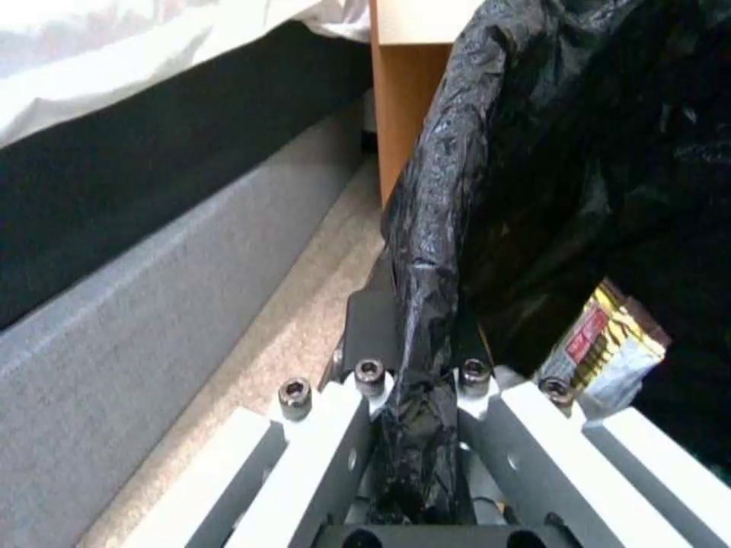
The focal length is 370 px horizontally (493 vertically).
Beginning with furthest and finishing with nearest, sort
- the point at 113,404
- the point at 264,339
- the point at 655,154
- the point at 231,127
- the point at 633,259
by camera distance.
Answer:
the point at 264,339 → the point at 231,127 → the point at 113,404 → the point at 633,259 → the point at 655,154

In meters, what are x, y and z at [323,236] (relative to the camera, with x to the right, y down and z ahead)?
(-0.096, -0.065, 0.790)

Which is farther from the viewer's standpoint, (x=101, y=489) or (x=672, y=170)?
(x=101, y=489)

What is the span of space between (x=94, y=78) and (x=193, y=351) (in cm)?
28.1

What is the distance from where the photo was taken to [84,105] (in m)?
0.32

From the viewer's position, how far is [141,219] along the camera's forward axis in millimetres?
427

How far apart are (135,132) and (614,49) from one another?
1.389 ft

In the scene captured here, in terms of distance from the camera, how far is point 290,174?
67.4 centimetres

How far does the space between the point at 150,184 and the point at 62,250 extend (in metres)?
0.10

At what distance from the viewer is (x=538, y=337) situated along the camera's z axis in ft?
0.86

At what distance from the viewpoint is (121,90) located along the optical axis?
33.7cm

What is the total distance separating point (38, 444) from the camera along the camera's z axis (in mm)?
355

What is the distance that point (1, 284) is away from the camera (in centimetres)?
32.7

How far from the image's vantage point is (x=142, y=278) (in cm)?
42.8

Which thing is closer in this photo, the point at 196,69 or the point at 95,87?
the point at 95,87

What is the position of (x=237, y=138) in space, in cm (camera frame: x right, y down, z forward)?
(-18.4, -14.7, 52.5)

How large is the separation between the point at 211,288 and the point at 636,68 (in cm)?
50.7

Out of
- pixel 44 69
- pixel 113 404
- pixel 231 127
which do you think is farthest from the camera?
pixel 231 127

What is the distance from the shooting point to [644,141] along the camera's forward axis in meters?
0.18

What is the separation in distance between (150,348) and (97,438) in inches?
3.42

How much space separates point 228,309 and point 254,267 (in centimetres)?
7.2

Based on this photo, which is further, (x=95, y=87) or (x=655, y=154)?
(x=95, y=87)

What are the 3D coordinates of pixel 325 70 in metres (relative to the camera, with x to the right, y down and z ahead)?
(-0.076, -0.275, 0.659)
